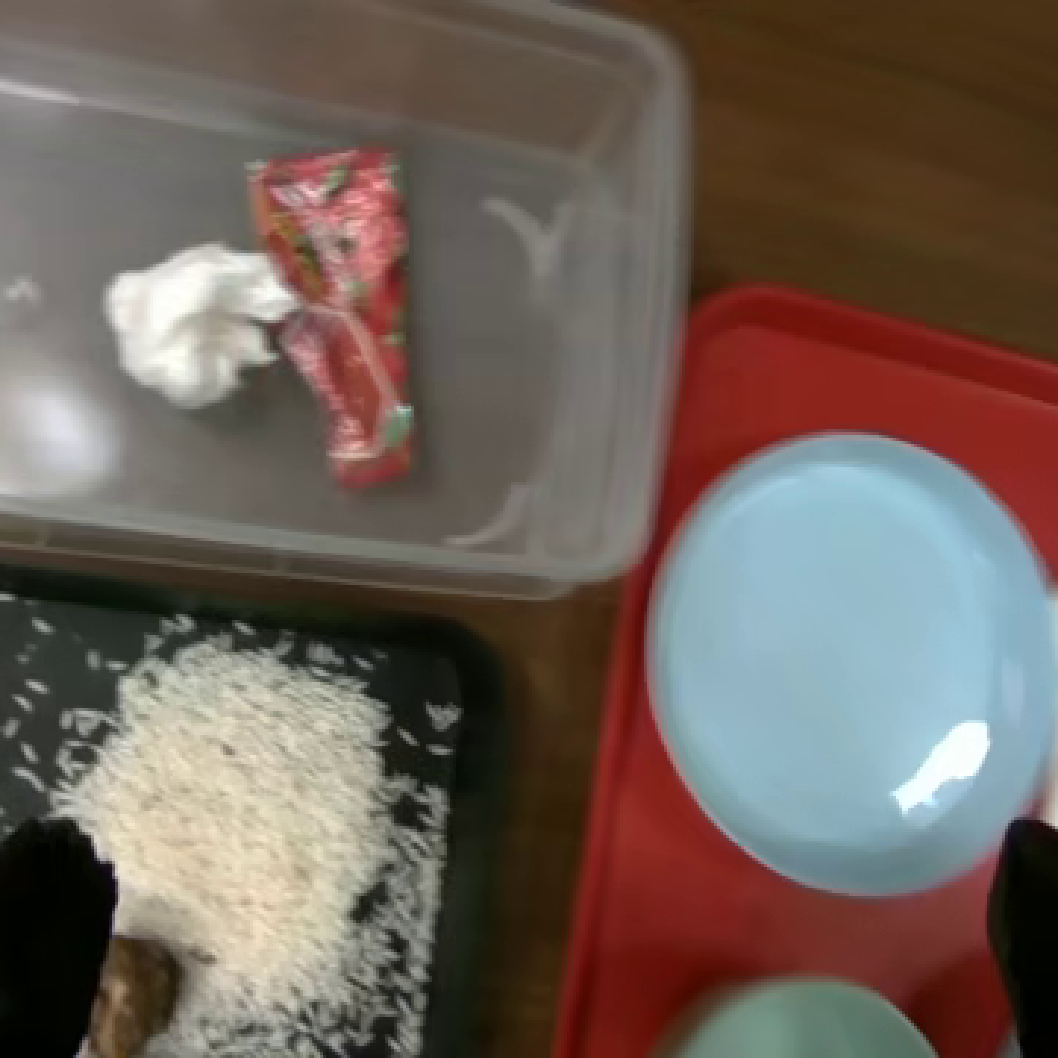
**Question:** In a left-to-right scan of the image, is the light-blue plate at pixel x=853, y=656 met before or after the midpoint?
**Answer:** After.

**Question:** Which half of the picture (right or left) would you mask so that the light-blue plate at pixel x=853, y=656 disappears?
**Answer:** Right.

